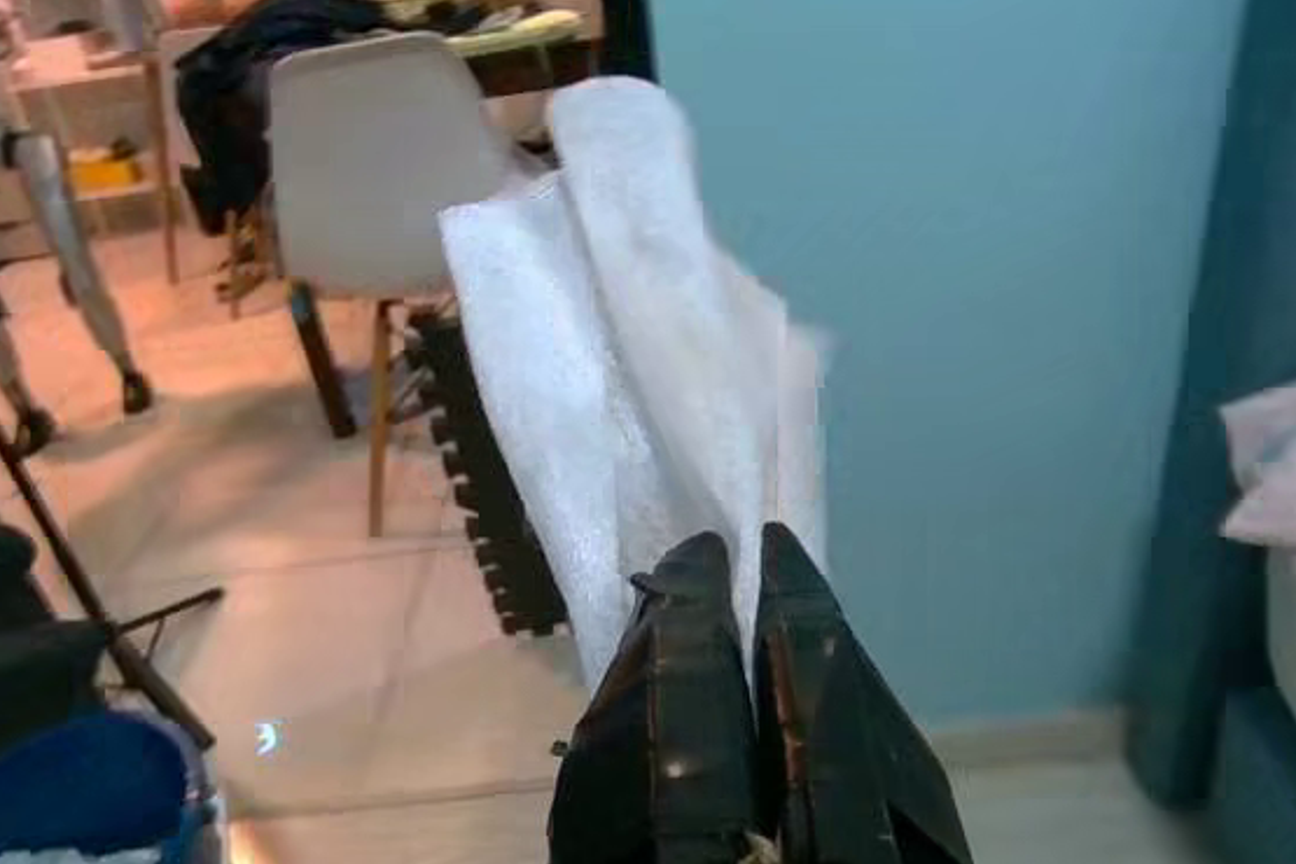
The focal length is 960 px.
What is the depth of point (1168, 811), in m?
0.90
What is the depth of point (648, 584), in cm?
8.8
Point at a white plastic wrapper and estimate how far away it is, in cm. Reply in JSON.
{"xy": [645, 379], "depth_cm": 11.5}
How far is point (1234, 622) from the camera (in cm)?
77.7
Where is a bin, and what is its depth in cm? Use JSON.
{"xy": [106, 783], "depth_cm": 91.3}
